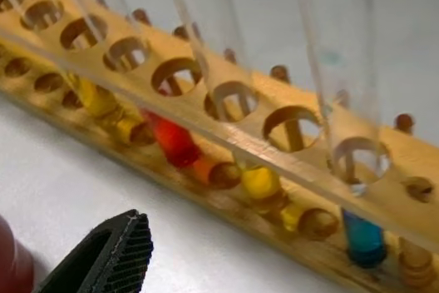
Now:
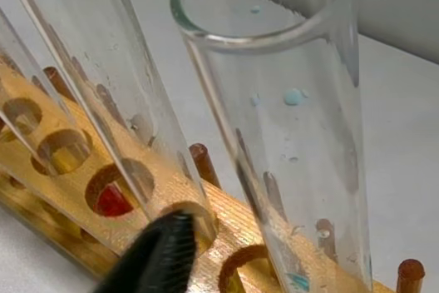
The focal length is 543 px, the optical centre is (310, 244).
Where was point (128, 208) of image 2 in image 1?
[185, 92]
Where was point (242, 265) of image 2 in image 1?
[278, 124]
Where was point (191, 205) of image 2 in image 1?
[239, 75]
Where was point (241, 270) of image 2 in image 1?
[277, 127]
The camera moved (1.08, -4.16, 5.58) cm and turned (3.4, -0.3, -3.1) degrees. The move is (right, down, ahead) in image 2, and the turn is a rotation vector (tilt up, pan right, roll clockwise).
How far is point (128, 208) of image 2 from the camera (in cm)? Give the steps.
In image 1: (185, 92)
Lens distortion: small
Without the rotation = (185, 92) rotated by (-3.4, 0.3, 3.1) degrees = (197, 120)
Shift in y = 120 - 208 = -88 px
Pixels from centre = 120 - 244 = -124 px
Depth = (focal length * move down - pixels from centre * move ahead) / shift = (543 * (-4.16) - (-124) * 5.58) / (-88) = (-2258.88 - (-691.92)) / (-88) = -1566.96 / (-88) = 17.8 cm
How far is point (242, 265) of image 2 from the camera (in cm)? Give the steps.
In image 1: (278, 124)
Lens distortion: small
Without the rotation = (278, 124) rotated by (-3.4, 0.3, 3.1) degrees = (287, 156)
Shift in y = 156 - 265 = -109 px
Pixels from centre = 156 - 244 = -88 px
Depth = (focal length * move down - pixels from centre * move ahead) / shift = (543 * (-4.16) - (-88) * 5.58) / (-109) = (-2258.88 - (-491.04)) / (-109) = -1767.84 / (-109) = 16.2 cm
